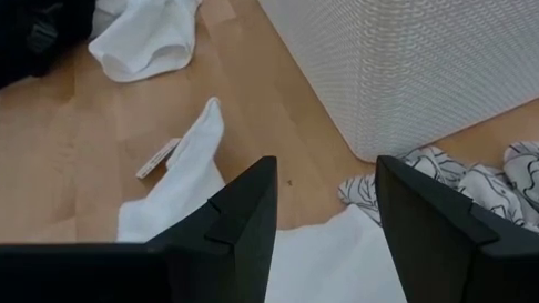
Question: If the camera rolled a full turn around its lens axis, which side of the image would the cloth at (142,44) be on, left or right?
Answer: left

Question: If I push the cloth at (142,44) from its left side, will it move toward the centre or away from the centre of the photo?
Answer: toward the centre

